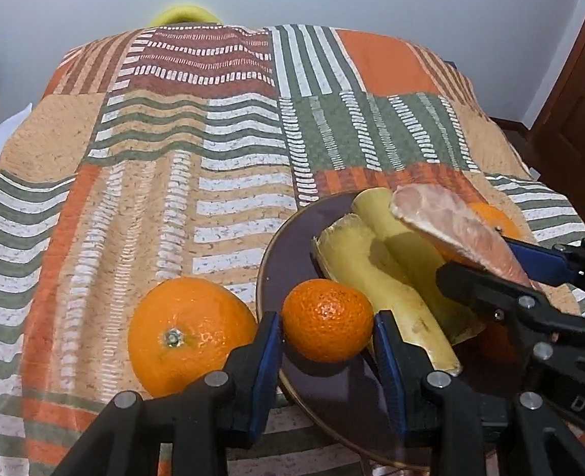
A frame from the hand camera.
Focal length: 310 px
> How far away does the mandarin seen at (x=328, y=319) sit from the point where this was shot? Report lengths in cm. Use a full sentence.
From the lens, the mandarin seen at (x=328, y=319) is about 10.5 centimeters away.
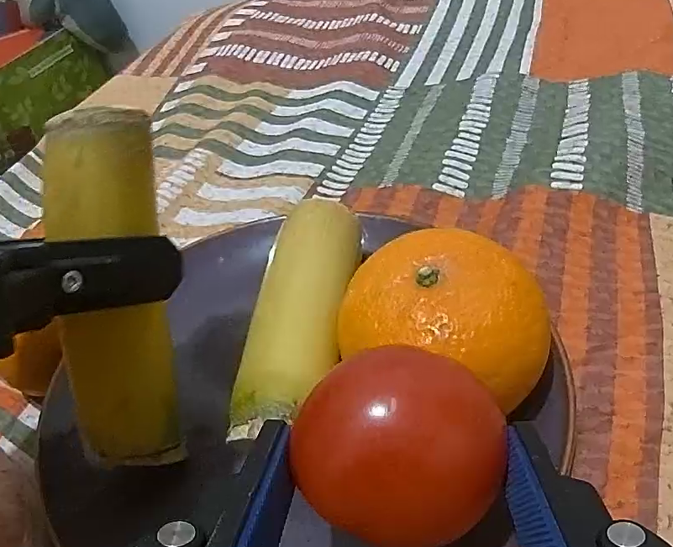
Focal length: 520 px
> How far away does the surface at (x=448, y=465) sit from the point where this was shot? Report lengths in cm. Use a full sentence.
From the lens, the surface at (x=448, y=465) is about 9.4 centimeters away.
